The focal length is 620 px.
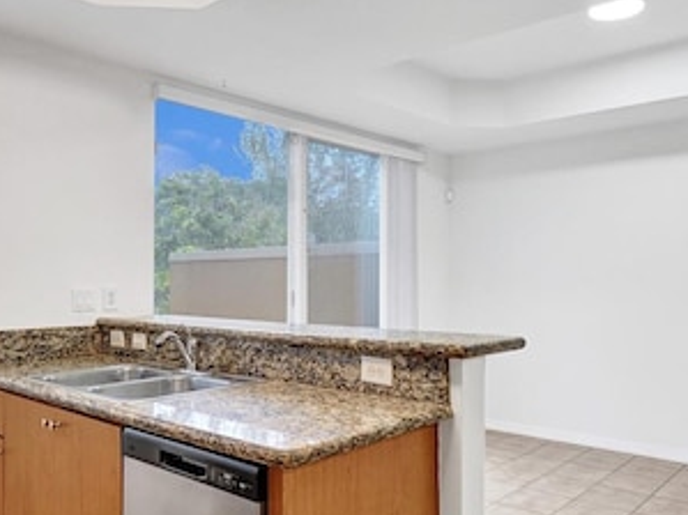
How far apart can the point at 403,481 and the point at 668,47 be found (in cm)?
332

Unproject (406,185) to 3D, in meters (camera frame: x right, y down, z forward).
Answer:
(0.55, -0.61, 5.22)

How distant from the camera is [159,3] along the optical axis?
8.62 feet

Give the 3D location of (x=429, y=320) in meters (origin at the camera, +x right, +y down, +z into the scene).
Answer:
(0.78, 0.56, 5.43)

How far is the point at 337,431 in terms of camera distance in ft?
5.03

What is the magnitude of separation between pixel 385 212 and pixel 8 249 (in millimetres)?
2889

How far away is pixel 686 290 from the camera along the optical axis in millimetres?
4126

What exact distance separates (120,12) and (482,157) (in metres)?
3.43

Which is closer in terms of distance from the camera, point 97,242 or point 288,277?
point 97,242

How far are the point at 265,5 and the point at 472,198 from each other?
10.6 ft

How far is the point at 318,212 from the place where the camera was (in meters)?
4.63

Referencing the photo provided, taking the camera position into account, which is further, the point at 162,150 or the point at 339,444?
the point at 162,150

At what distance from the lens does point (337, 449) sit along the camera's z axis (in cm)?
145

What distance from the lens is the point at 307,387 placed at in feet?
6.95

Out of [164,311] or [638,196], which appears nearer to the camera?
[164,311]

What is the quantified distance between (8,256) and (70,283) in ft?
1.02

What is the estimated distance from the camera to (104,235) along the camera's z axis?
3.30m

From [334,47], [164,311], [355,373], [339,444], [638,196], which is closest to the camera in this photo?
[339,444]

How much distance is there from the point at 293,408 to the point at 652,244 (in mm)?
3489

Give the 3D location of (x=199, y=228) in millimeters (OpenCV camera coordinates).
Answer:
(-875, -176, 3908)

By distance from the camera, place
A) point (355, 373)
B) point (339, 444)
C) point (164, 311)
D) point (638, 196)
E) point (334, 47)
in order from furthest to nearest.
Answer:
point (638, 196), point (164, 311), point (334, 47), point (355, 373), point (339, 444)

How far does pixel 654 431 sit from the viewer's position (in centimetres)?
425

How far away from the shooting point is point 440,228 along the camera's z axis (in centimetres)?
553
